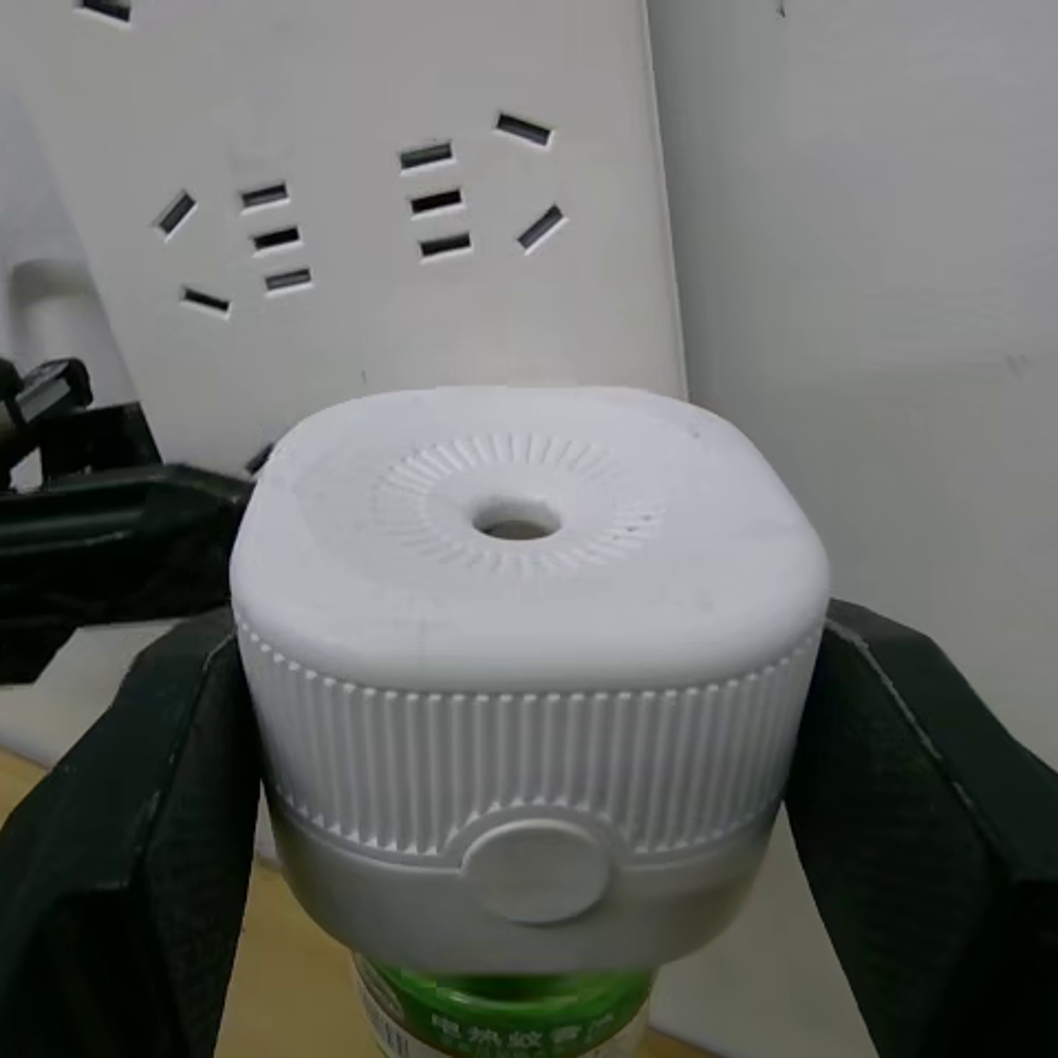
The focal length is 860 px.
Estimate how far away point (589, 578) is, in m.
0.07
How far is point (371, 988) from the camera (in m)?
0.10
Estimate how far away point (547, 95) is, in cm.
10.9
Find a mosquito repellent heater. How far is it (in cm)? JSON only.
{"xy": [530, 642], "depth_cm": 6.7}
